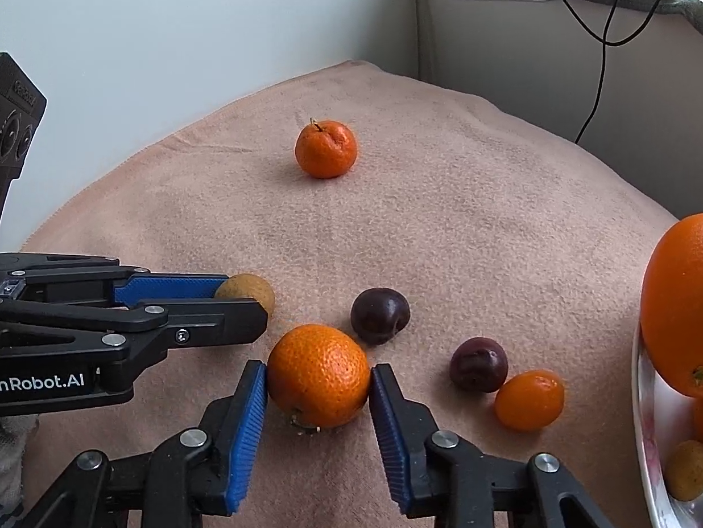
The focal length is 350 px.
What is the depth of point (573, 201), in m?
0.183
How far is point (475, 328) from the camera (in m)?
0.147
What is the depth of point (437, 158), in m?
0.226
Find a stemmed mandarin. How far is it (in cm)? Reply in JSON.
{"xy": [326, 148], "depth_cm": 21.2}
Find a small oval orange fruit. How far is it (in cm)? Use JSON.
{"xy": [529, 399], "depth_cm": 10.6}
